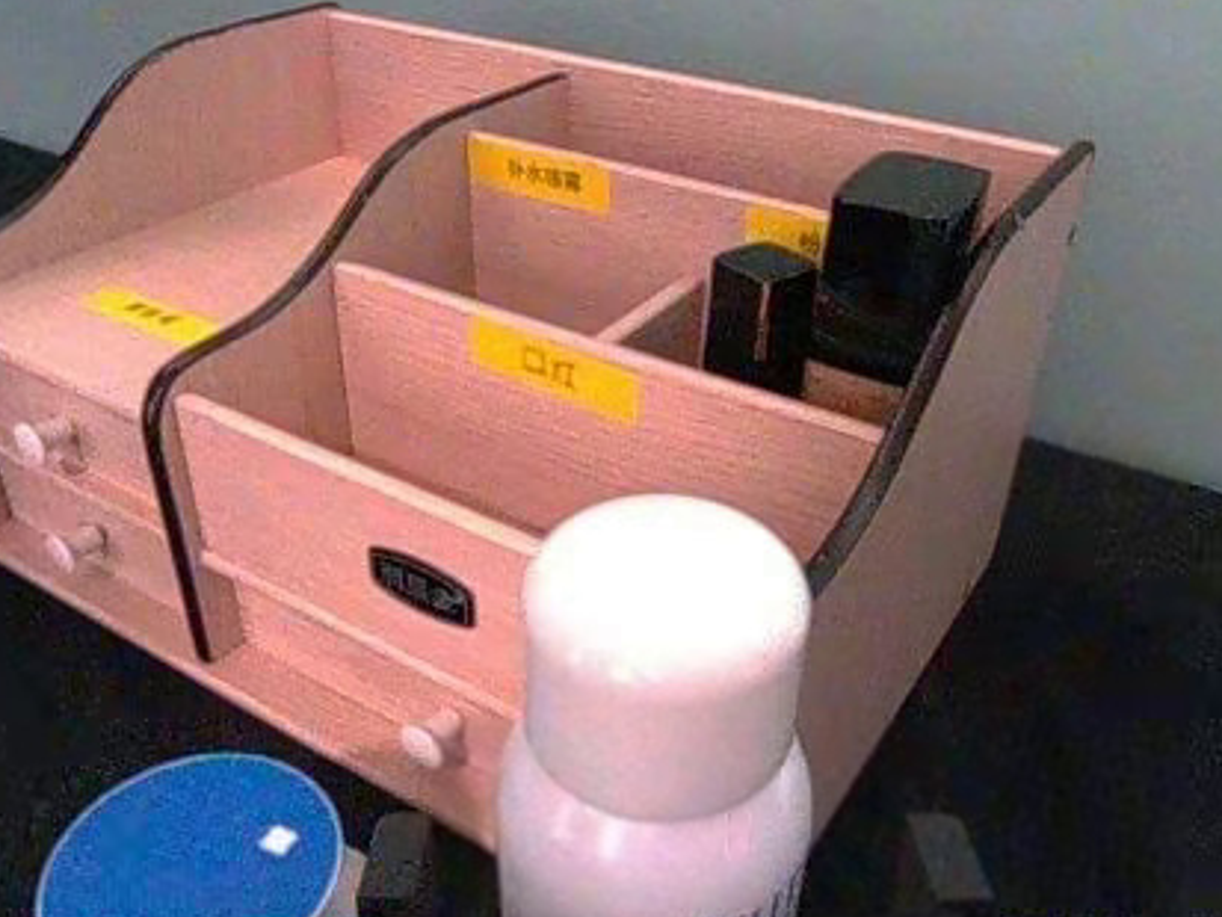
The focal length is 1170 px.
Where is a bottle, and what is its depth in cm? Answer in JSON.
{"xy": [658, 791], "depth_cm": 13.8}
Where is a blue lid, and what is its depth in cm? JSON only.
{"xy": [217, 850], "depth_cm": 21.4}
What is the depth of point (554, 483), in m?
0.303
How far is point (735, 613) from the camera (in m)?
0.134
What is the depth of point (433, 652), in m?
0.270
